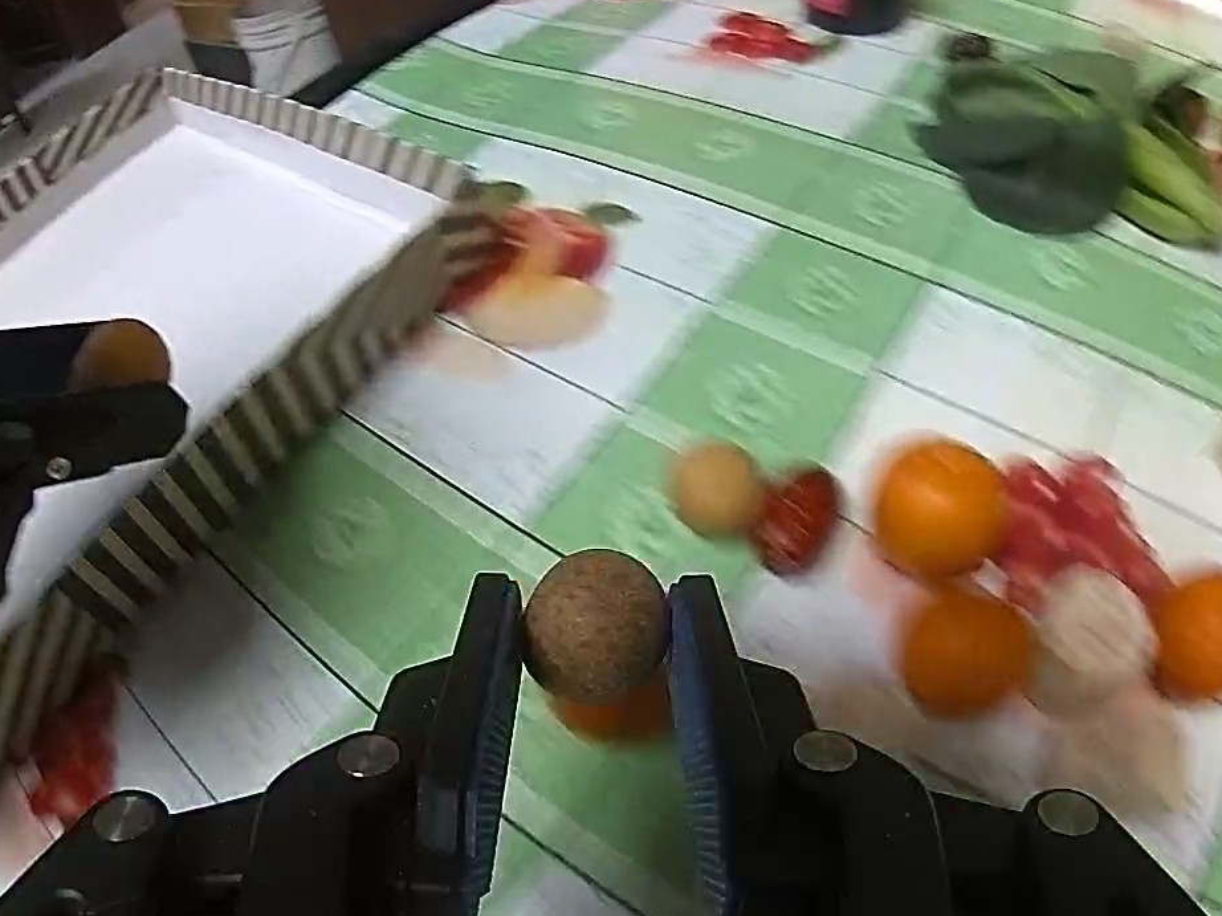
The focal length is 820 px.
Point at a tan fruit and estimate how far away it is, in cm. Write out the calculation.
Location: (715, 489)
Edges: (665, 483), (765, 497)
Span in the image = sqrt((765 - 665)^2 + (497 - 483)^2) = 101 px
True span: about 2.4 cm
Depth = focal length * true span / span in the image = 820 * 2.4 / 101 = 19.5 cm
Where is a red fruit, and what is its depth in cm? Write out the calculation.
Location: (798, 518)
Edges: (781, 575), (815, 466)
Span in the image = sqrt((815 - 781)^2 + (575 - 466)^2) = 114 px
True span: about 2.7 cm
Depth = focal length * true span / span in the image = 820 * 2.7 / 114 = 19.4 cm
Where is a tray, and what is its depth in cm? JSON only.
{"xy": [249, 219], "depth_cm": 30.7}
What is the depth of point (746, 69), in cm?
35.1
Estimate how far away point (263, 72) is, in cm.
176.2
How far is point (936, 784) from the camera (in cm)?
15.0
